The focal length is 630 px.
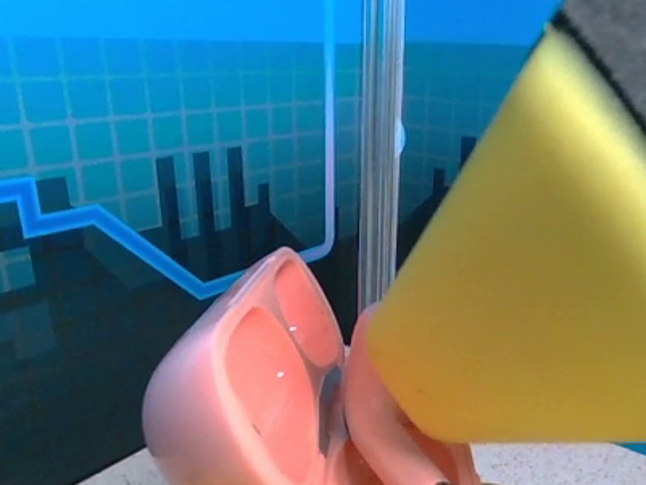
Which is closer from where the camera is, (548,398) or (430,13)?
(548,398)

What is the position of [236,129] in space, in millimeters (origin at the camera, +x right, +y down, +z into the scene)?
(-90, -118, 686)

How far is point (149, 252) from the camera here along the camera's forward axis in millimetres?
634

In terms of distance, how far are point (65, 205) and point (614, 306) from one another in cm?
57.4

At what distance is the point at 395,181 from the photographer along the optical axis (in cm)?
84.1

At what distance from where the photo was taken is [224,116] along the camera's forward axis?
26.49 inches

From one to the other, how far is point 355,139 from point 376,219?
112 mm

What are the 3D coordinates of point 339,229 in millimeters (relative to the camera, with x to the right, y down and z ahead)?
(23, -16, 841)

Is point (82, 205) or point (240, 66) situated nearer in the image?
point (82, 205)

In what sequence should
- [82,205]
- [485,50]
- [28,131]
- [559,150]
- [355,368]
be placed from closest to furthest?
[559,150] < [355,368] < [28,131] < [82,205] < [485,50]

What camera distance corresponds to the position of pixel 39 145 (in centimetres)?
54.1

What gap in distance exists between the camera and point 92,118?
1.870ft

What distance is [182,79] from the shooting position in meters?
0.63

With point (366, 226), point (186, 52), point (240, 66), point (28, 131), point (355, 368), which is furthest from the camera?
point (366, 226)

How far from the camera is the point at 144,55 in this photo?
59.5 cm

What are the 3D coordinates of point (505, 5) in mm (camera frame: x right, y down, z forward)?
(203, -263, 700)

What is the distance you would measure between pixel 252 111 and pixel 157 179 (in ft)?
0.44

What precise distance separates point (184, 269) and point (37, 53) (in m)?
0.24

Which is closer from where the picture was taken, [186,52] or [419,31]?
[186,52]

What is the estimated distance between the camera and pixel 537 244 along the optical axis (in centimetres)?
4.7

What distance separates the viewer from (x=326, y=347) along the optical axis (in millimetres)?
87

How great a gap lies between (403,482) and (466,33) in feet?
2.43
